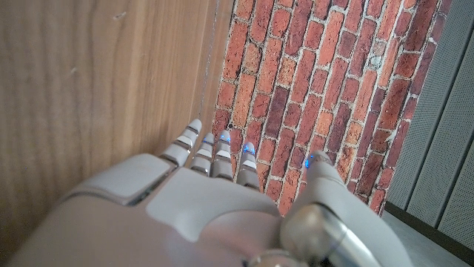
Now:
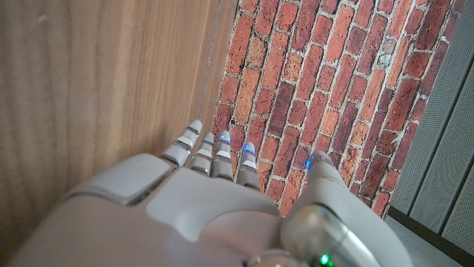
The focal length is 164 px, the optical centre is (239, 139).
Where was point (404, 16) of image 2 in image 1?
[392, 19]
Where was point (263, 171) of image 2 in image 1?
[261, 172]
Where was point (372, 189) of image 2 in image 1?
[368, 187]
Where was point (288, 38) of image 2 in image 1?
[282, 43]
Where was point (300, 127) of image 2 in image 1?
[295, 129]
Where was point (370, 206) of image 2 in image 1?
[367, 203]
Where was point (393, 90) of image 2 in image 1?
[385, 90]
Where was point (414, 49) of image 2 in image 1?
[403, 50]
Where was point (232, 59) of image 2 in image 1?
[228, 65]
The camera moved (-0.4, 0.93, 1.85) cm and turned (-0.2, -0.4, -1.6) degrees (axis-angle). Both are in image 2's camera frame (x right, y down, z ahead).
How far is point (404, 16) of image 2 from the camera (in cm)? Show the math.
Match in image 1: (392, 19)
Lens distortion: small, but non-square pixels can throw off triangulation
Depth by eye ≈ 60.6 cm
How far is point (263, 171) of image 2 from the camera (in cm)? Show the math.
Match in image 1: (261, 172)
Lens distortion: small
Corrected for the turn = (261, 172) rotated by (0.2, 0.4, 1.6) degrees = (261, 172)
Disparity in x = 261 - 263 = -2 px, too small to triangulate
Depth by eye ≈ 68.4 cm
